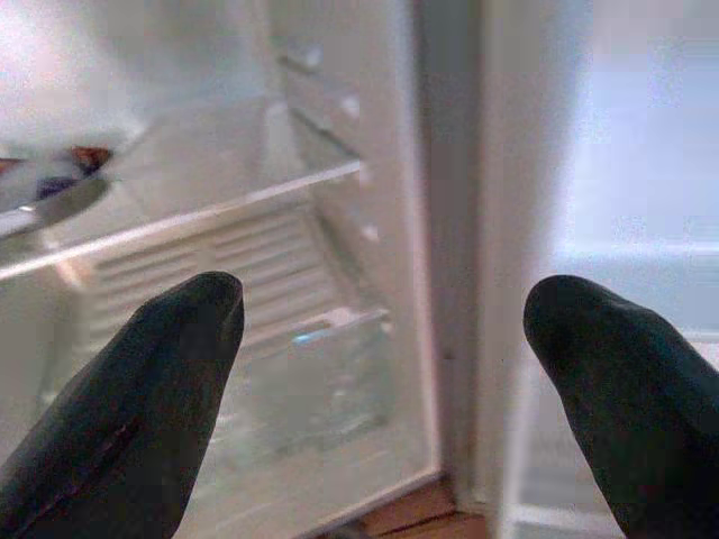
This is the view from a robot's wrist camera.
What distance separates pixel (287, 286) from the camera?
538mm
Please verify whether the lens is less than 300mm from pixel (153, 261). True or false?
false
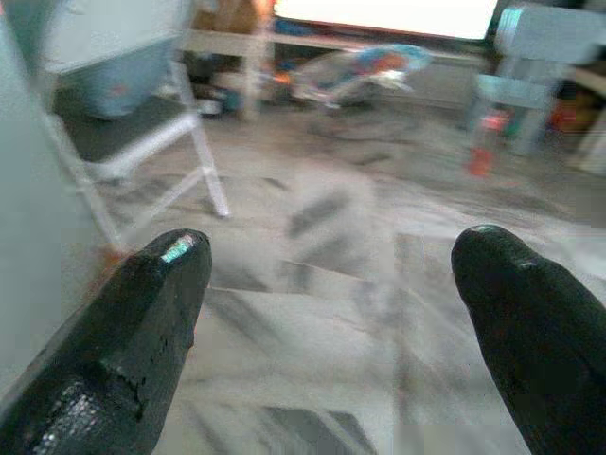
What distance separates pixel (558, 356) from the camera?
65mm
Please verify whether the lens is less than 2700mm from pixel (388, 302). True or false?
true
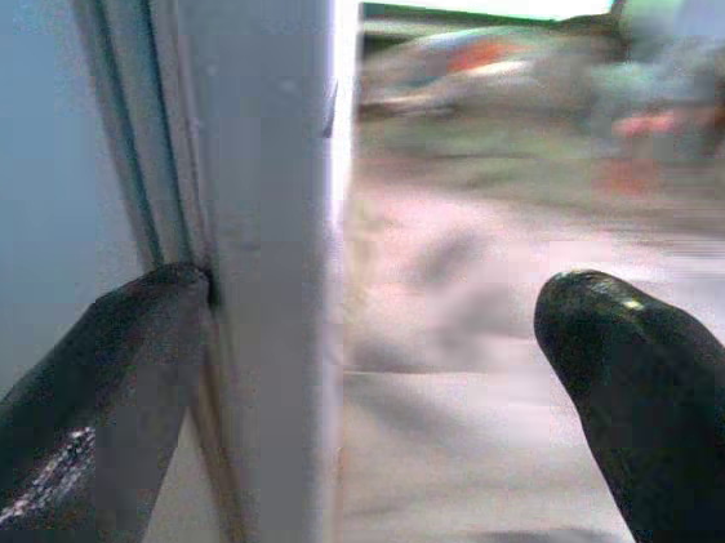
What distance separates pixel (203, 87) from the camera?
76mm
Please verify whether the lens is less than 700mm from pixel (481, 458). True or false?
false
